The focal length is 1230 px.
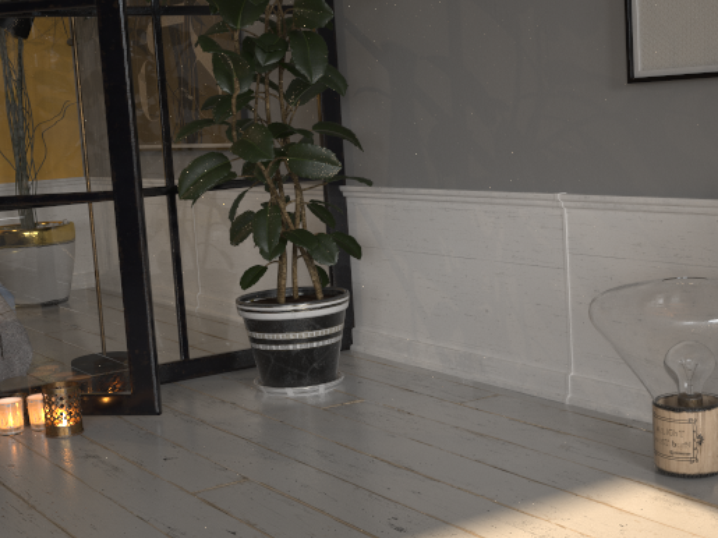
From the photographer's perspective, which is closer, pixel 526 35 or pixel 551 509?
pixel 551 509

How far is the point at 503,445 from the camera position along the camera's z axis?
122 inches

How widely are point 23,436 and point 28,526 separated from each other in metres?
0.84

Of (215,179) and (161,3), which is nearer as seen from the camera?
(215,179)

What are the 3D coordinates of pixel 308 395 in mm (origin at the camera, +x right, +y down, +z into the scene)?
(-154, 389, 3805)

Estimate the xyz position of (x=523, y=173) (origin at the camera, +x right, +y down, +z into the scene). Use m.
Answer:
(0.48, -0.28, 3.57)

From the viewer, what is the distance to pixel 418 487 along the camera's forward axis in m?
2.81

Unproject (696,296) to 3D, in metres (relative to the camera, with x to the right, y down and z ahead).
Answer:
(0.72, 0.06, 2.61)

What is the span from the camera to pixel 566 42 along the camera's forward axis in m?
3.35

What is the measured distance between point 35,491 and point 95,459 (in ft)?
0.88

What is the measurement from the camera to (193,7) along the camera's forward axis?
13.3 feet

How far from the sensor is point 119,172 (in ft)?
11.6

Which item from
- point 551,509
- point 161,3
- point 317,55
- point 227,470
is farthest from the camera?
point 161,3

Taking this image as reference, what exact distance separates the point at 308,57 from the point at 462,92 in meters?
0.52

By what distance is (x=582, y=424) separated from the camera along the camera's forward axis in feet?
10.7

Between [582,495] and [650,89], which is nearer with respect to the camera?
[582,495]

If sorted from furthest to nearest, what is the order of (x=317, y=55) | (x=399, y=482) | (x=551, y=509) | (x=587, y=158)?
(x=317, y=55) → (x=587, y=158) → (x=399, y=482) → (x=551, y=509)

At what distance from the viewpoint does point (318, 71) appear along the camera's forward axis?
11.6 feet

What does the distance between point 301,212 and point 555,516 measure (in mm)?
1675

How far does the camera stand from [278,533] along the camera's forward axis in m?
2.57

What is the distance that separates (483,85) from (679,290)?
1231mm

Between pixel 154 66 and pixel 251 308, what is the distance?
0.88 m

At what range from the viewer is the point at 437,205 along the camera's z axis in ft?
13.0
